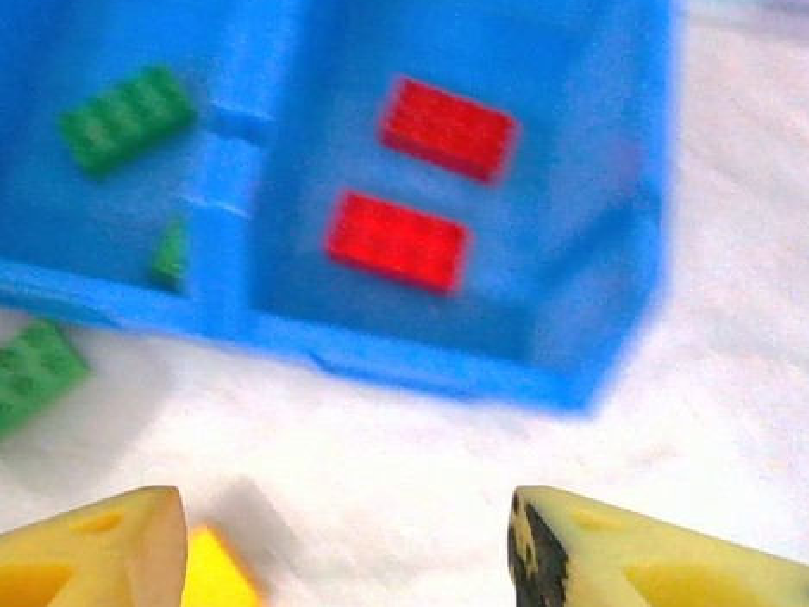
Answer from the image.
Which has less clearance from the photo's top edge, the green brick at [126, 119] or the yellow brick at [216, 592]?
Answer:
The green brick
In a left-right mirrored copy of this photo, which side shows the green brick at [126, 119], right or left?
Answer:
Right
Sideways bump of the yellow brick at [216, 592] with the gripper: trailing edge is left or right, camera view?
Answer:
Right
